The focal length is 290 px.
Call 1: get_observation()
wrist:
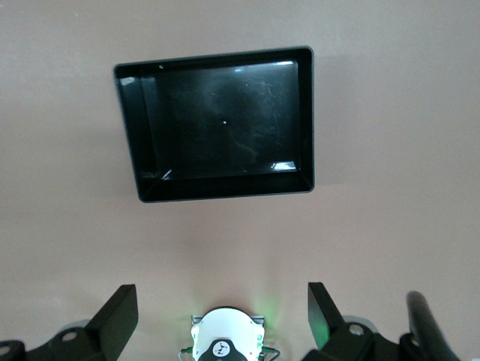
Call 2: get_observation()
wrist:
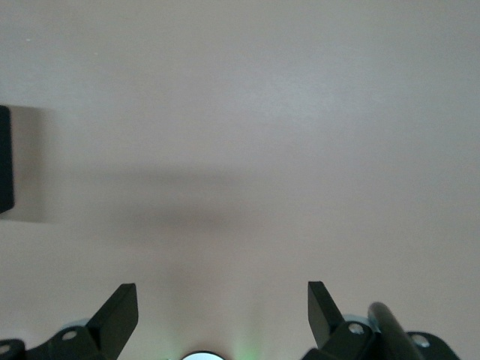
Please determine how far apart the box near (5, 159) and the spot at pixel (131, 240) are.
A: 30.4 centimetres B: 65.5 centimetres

A

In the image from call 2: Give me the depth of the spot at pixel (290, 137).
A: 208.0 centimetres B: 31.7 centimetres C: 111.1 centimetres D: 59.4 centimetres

D

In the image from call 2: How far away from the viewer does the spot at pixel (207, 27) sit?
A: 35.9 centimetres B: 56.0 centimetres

B

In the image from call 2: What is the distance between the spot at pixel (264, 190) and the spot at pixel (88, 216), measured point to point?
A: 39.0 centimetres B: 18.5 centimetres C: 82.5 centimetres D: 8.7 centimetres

A

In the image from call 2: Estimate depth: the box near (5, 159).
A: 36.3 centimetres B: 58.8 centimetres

B

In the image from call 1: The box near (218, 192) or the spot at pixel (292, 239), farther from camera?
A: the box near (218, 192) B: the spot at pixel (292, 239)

B

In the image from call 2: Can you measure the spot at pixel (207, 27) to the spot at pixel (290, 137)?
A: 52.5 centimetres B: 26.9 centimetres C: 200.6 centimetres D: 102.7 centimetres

B

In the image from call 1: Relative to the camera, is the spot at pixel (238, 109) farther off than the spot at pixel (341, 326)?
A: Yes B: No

A

